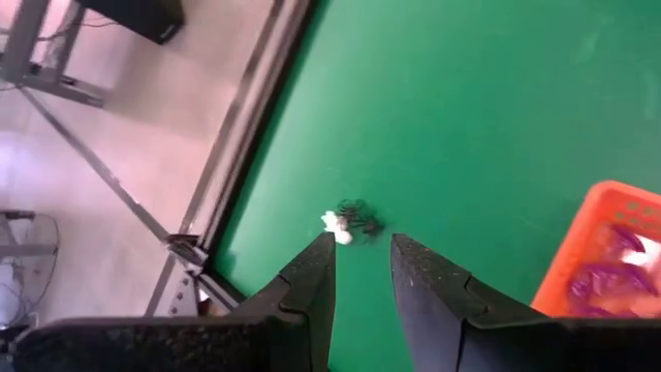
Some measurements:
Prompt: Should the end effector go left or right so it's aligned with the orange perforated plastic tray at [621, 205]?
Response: Right

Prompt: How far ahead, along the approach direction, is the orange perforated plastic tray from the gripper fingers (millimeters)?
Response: 80mm

